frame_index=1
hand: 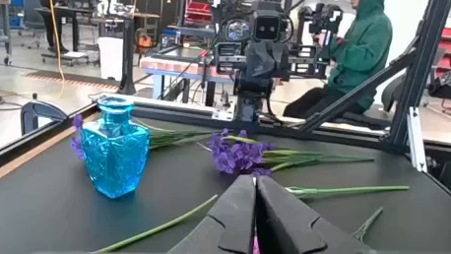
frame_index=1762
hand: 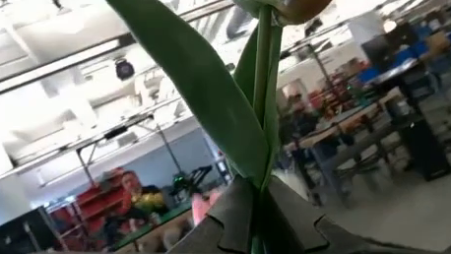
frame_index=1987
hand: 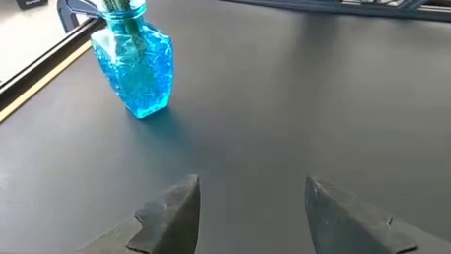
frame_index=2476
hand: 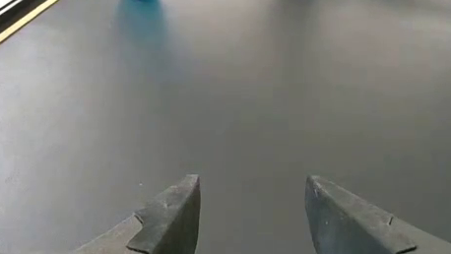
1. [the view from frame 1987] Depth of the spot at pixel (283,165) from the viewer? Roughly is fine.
The depth is 330 mm.
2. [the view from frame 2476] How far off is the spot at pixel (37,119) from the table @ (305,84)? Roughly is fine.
roughly 295 mm
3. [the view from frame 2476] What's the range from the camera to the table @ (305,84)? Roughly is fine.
I'd estimate 372 mm.
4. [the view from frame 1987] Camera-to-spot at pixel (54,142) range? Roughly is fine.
Maybe 369 mm.
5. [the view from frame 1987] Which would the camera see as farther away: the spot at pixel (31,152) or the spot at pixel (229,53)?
The farther one is the spot at pixel (229,53).
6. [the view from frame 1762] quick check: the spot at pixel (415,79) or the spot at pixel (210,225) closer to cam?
That's the spot at pixel (210,225).
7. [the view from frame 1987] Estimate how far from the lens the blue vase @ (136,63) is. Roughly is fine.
Roughly 337 mm from the viewpoint.
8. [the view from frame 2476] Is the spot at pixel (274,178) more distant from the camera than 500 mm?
No
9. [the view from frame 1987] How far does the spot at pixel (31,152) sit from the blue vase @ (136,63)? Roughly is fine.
Straight line: 160 mm.
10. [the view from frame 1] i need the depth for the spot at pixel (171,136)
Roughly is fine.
Looks like 654 mm.
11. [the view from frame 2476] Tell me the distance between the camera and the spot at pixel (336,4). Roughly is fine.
About 508 mm from the camera.
